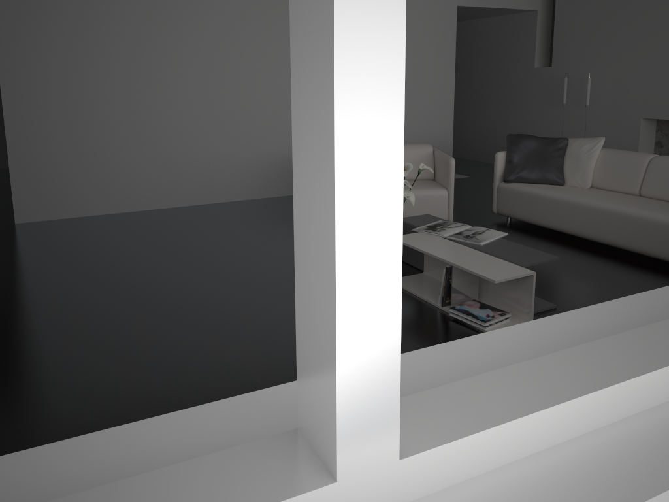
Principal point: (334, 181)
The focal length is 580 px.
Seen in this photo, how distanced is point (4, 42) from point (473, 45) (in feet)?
21.9

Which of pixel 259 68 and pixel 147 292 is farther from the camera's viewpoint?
pixel 259 68

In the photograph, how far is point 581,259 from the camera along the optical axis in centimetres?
435

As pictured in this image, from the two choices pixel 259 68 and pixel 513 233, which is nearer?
pixel 513 233

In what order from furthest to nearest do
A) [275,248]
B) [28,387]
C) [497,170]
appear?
[497,170], [275,248], [28,387]

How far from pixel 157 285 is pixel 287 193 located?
303cm

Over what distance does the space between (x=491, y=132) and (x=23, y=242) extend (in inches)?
265

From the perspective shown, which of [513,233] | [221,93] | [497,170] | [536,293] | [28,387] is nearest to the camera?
[28,387]

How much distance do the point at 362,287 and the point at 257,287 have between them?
3307 millimetres

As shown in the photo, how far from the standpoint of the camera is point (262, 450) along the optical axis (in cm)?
68

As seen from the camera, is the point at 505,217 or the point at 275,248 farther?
the point at 505,217

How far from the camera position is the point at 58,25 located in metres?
5.44

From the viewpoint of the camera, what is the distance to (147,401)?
97.4 inches

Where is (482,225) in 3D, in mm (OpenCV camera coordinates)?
(1374, 407, 5342)

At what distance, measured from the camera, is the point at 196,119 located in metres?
6.15

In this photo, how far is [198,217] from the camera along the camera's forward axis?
574 cm

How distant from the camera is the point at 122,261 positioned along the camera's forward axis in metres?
4.36

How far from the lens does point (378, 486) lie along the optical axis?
0.65 metres

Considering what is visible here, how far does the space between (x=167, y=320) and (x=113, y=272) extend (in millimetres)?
1039

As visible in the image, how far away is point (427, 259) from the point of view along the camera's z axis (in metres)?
3.97

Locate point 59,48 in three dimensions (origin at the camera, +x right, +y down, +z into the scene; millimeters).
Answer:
(-2616, -1271, 5465)

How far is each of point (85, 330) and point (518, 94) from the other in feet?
23.0

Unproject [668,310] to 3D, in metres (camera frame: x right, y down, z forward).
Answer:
(0.71, 0.27, 1.23)
